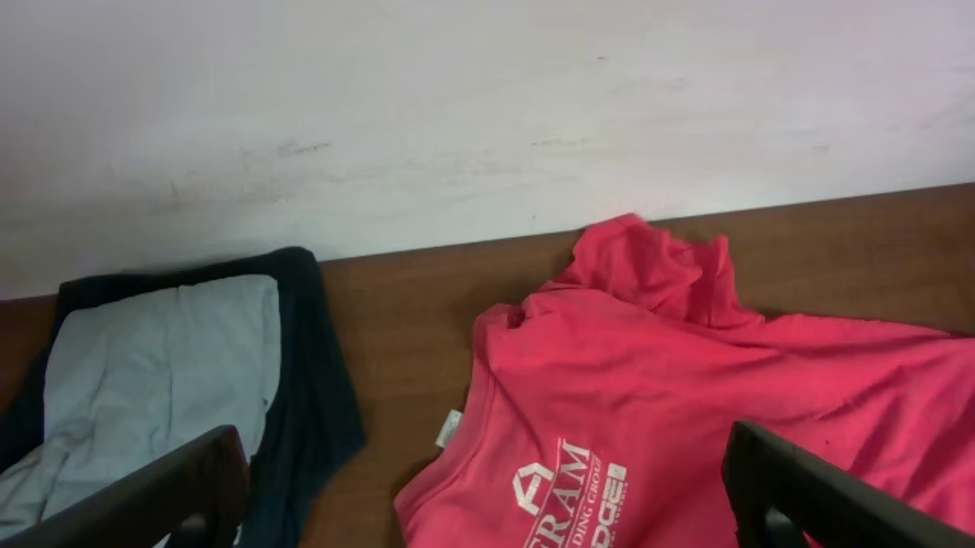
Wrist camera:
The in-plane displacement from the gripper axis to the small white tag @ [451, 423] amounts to 3.3 centimetres to the left and 24.6 centimetres down.
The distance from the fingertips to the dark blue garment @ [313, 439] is 37.4 centimetres.
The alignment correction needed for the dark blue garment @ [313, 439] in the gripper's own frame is 15.0 centimetres to the left and 24.0 centimetres down.
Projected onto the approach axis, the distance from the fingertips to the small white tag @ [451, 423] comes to 27.2 centimetres.
